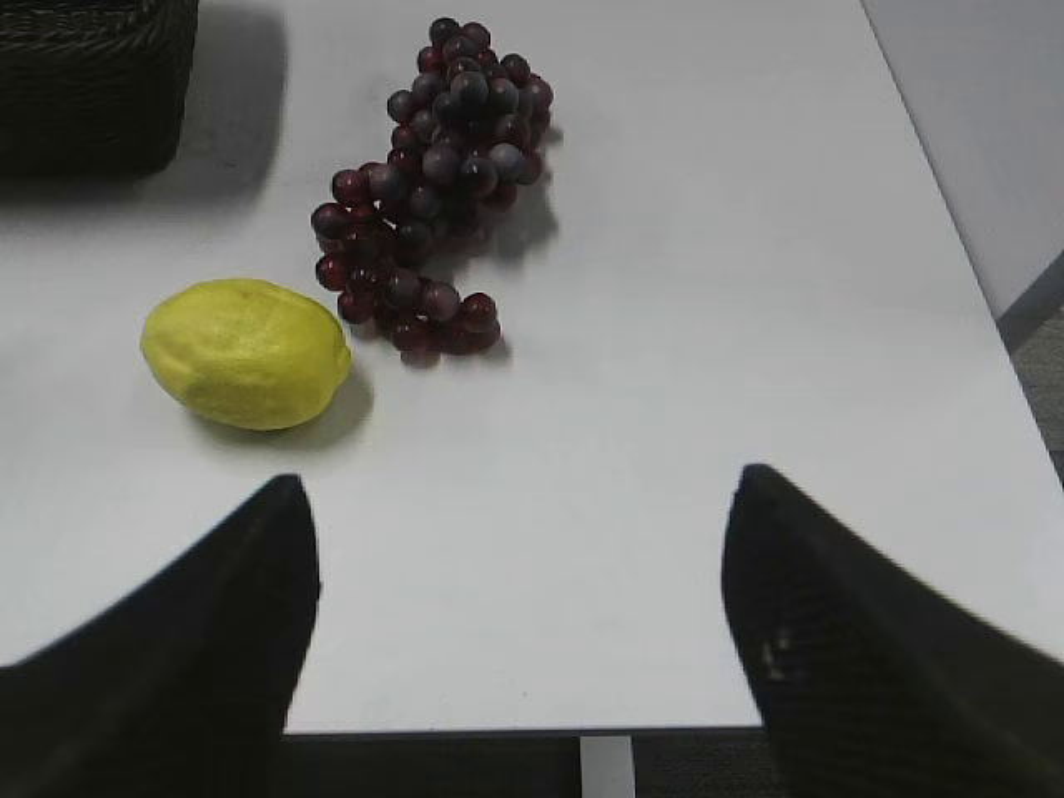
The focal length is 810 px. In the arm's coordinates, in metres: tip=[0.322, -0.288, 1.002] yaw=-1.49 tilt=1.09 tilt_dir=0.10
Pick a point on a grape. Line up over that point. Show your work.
Grape: pixel (434, 185)
Spot straight below the gripper: below the picture
Error right in the picture ≈ -0.044 m
Error up in the picture ≈ 0.262 m
Picture right, in the arm's axes = (cos(yaw), sin(yaw)) = (cos(-1.49), sin(-1.49)) = (0.081, -0.997)
Picture up, in the arm's axes = (-sin(yaw), cos(yaw)) = (0.997, 0.081)
Move = error right * picture right + error up * picture up = -0.044 * (0.081, -0.997) + 0.262 * (0.997, 0.081) = (0.258, 0.065) m
New position = tip + move = (0.322, -0.288) + (0.258, 0.065) = (0.580, -0.223) m
Distance to move = sqrt(0.258^2 + 0.065^2) = 0.266 m
Lined up before the move (within 0.02 m)? 0.266 >= 0.02, so no
